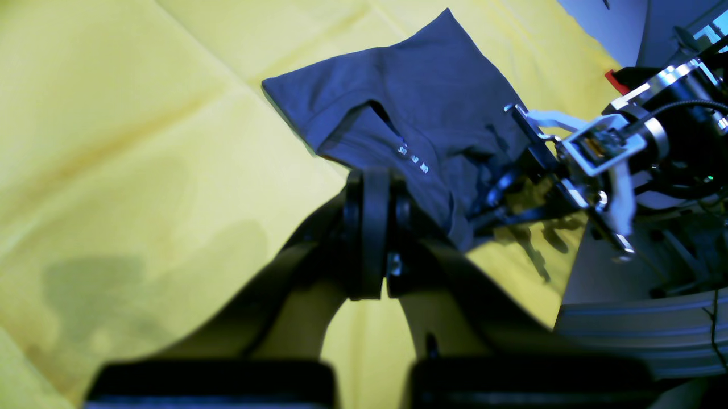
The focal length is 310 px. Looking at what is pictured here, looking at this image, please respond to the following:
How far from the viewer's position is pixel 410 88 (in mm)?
363

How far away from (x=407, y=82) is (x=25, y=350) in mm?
383

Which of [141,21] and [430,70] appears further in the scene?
[430,70]

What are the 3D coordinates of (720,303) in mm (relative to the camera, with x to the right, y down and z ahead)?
(330, 90, 283)

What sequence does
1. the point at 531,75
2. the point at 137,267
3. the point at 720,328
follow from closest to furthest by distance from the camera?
the point at 137,267 → the point at 720,328 → the point at 531,75

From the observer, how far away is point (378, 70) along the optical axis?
1.133ft

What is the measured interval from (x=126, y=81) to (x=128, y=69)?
12 millimetres

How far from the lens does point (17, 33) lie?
213 millimetres

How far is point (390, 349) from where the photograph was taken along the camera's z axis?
0.817 feet

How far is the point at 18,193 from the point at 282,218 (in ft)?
0.526

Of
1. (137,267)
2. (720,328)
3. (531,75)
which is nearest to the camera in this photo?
(137,267)

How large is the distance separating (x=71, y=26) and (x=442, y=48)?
381 millimetres

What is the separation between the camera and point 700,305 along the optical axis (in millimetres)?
296

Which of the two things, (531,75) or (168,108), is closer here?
(168,108)

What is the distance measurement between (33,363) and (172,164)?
14.0 centimetres

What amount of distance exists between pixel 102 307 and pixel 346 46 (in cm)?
32.2

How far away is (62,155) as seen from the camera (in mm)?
202

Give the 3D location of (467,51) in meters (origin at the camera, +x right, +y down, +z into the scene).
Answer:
(0.137, -0.220, 0.433)

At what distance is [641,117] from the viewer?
0.261 metres

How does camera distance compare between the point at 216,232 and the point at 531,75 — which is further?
the point at 531,75

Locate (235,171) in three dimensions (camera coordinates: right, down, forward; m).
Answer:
(-0.107, -0.029, 0.246)

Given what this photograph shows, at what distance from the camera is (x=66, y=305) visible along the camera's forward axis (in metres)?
0.179

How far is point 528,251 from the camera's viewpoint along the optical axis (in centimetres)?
35.6
